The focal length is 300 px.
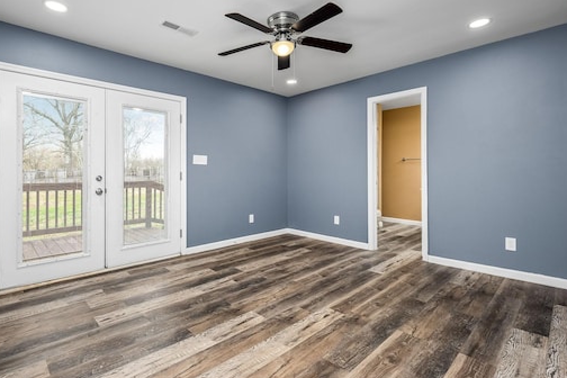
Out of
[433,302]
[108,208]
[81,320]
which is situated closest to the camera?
[81,320]

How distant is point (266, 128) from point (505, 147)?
326 cm

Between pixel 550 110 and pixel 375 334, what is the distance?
2863mm

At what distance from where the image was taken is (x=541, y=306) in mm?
2729

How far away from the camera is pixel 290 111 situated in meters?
5.50

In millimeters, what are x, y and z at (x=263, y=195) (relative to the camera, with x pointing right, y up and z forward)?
(-368, -103, 5152)

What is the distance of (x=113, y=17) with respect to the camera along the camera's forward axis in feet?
8.44

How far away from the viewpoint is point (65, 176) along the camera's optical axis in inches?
117

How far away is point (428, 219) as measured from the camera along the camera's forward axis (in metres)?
3.95

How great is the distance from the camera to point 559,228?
125 inches

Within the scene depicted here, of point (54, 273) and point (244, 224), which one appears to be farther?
point (244, 224)

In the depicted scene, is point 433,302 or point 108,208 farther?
point 108,208

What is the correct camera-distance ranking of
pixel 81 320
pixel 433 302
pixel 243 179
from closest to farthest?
pixel 81 320
pixel 433 302
pixel 243 179

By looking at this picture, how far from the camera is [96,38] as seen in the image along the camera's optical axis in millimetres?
2948

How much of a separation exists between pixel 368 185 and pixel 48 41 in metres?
4.25

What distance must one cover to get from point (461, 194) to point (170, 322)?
3.44m

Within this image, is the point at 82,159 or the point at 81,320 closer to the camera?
the point at 81,320

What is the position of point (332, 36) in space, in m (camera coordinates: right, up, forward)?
(0.50, 1.61, 3.14)

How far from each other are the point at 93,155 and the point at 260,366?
2.80 meters

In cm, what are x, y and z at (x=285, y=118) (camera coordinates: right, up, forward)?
(0, 132, 553)

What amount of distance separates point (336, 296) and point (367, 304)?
27cm

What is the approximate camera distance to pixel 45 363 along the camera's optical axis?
169 cm

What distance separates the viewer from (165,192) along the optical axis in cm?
384
